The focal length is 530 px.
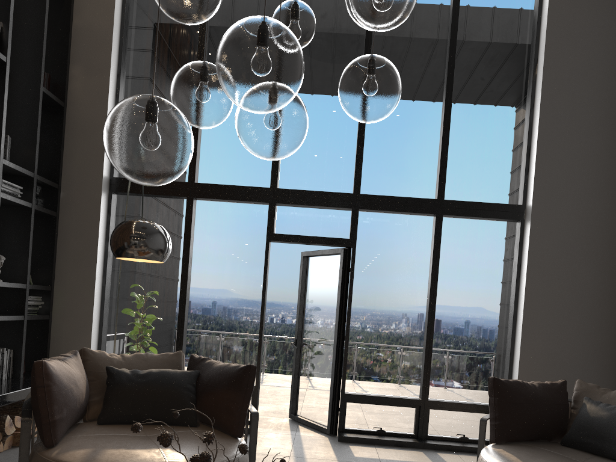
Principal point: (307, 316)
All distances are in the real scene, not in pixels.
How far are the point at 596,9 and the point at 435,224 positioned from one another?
8.37 ft

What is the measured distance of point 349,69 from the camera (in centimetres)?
190

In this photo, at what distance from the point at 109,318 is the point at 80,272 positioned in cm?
57

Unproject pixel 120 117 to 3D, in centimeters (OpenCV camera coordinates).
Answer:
(-48, -51, 134)

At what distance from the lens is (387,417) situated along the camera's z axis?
548cm

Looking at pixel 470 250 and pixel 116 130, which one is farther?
pixel 470 250

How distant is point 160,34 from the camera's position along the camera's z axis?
5548mm

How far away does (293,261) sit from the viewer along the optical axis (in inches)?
905

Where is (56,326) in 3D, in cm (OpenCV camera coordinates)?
(-256, 10, 535)

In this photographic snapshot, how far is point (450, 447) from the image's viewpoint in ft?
17.2

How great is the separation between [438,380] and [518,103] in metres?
2.97

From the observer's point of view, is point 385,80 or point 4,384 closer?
point 385,80

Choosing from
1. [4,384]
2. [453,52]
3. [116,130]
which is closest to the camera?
[116,130]

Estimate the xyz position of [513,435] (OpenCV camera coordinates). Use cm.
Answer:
(155, 90, 398)

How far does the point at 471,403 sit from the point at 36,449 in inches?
158

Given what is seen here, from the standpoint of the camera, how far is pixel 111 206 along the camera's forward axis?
5487mm

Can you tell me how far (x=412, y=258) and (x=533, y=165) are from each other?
58.0 inches

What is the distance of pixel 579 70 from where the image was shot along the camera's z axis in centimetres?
513

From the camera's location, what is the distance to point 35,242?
5.30 meters

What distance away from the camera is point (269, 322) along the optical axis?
76.0 feet

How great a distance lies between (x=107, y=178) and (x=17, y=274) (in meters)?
1.34

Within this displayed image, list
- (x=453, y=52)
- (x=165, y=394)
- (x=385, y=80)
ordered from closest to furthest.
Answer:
(x=385, y=80) < (x=165, y=394) < (x=453, y=52)

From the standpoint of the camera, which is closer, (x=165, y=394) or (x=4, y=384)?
(x=165, y=394)
